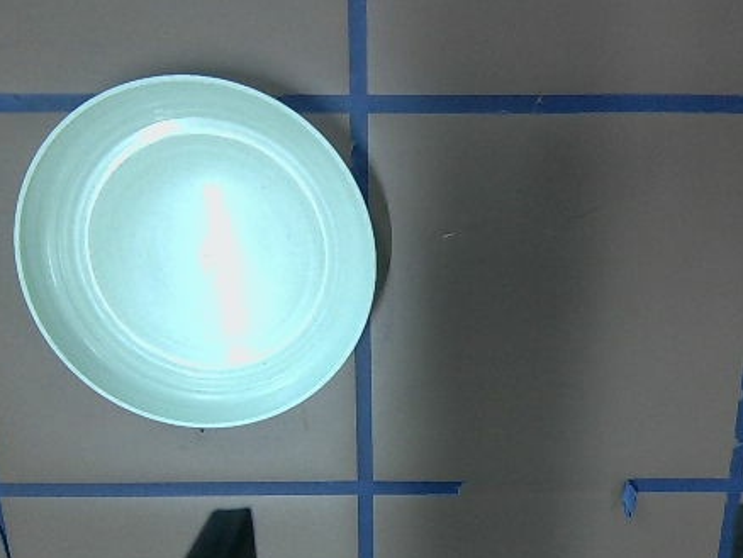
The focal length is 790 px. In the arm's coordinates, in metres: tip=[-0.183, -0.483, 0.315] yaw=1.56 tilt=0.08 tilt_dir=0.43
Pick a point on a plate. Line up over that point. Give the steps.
Plate: pixel (195, 246)
Where the gripper would land: (447, 250)
Offset right in the image ≈ -0.145 m
Offset up in the image ≈ 0.006 m
Image right, in the arm's axes = (cos(yaw), sin(yaw)) = (cos(1.56), sin(1.56)) = (0.011, 1.000)
Image up, in the arm's axes = (-sin(yaw), cos(yaw)) = (-1.000, 0.011)
Move = offset right × image right + offset up × image up = -0.145 × (0.011, 1.000) + 0.006 × (-1.000, 0.011) = (-0.008, -0.145) m
New position = tip + move = (-0.183, -0.483) + (-0.008, -0.145) = (-0.191, -0.628) m
Length of the move = √((-0.008)² + (-0.145)²) = 0.145 m
Lined up before moving (within 0.02 m)? 0.145 ≥ 0.02, so no
